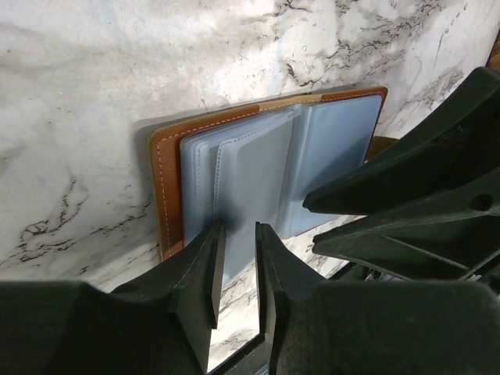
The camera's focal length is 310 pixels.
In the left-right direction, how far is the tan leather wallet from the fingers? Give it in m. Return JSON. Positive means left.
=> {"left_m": 0.027}
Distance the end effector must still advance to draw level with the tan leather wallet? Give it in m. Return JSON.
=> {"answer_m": 0.008}
